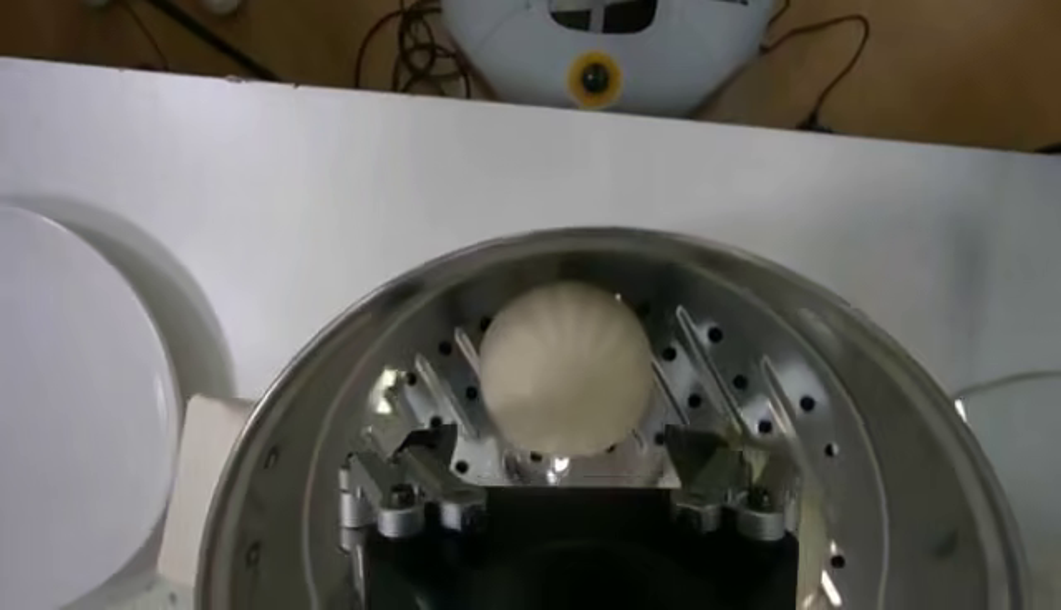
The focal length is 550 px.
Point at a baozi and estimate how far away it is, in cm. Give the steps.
Position in the image: (561, 363)
Endpoints: (538, 287), (594, 456)
Apparent size = √((594 - 538)² + (456 - 287)²) = 178 px
Actual size ≈ 7.5 cm
Depth = focal length · actual size / apparent size = 550 · 7.5 / 178 = 23.2 cm
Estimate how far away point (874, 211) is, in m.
0.396
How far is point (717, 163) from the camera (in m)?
0.400
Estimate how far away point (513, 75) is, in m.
0.912
